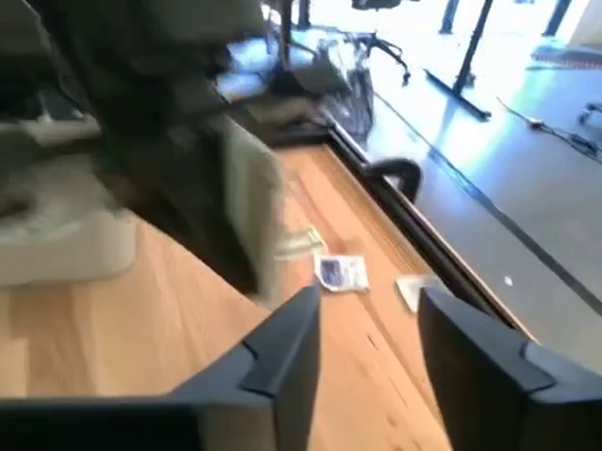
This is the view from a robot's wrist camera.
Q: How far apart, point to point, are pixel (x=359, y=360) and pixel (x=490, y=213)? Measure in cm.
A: 191.4 centimetres
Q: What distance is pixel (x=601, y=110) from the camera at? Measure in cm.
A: 294.7 centimetres
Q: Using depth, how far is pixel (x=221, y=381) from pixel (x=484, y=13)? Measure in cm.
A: 341.2 centimetres
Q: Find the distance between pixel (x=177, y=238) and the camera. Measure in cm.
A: 20.1 centimetres
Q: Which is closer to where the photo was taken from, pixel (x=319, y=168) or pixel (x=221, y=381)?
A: Pixel (x=221, y=381)
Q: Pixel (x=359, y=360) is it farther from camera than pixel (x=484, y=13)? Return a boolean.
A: False
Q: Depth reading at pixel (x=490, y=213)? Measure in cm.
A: 204.2 centimetres
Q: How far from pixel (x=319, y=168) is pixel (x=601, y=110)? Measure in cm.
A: 330.6 centimetres
